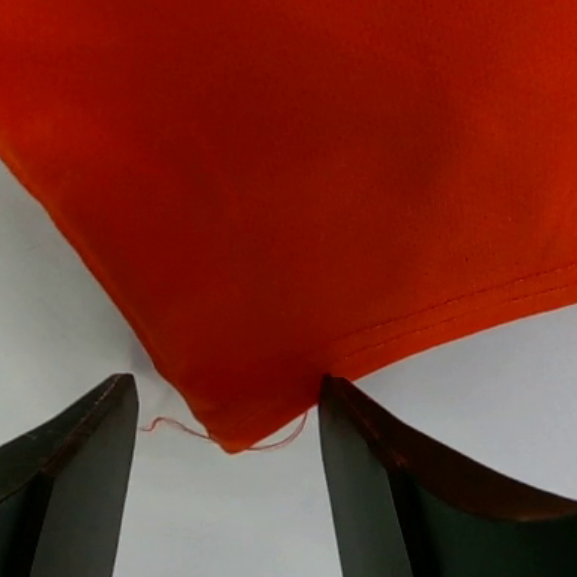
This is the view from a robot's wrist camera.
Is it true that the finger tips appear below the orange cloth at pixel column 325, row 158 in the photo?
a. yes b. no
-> a. yes
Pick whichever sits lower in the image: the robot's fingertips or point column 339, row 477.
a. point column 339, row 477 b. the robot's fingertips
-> a. point column 339, row 477
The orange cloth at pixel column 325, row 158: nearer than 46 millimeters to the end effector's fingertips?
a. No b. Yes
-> a. No
